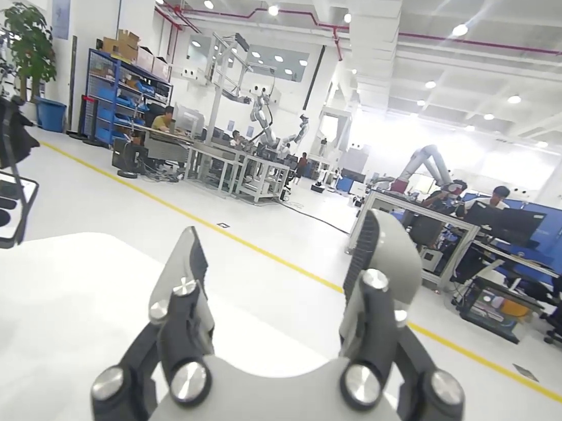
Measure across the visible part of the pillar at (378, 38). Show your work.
Actual size ≈ 85.6 cm
Opposite edges: (349, 35), (397, 41)
Size in the image = √((397 − 349)² + (41 − 35)²) = 48 px
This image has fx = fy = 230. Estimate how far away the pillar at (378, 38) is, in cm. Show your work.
Depth = focal length × actual size ÷ size in the image = 230 × 85.6 ÷ 48 = 410.2 cm
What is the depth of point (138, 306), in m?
0.39
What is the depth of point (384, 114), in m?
5.89
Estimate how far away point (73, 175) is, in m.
2.69
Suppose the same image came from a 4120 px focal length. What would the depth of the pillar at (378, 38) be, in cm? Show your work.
Depth = focal length × actual size ÷ size in the image = 4120 × 85.6 ÷ 48 = 7347.3 cm
